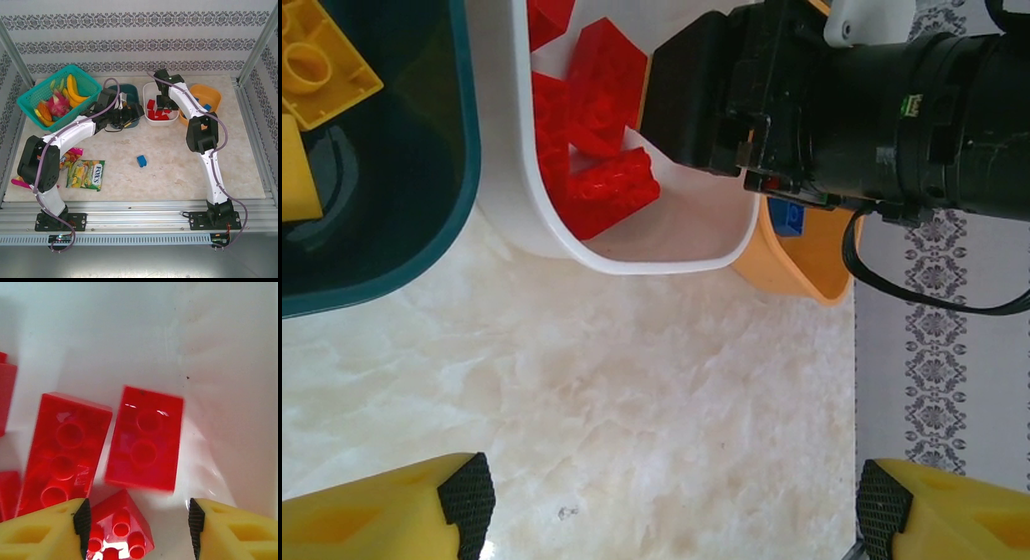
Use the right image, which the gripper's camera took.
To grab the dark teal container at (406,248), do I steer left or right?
left

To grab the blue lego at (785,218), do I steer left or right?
right

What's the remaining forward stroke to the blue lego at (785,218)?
32.3 centimetres

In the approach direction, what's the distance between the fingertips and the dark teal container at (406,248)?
7.2 centimetres

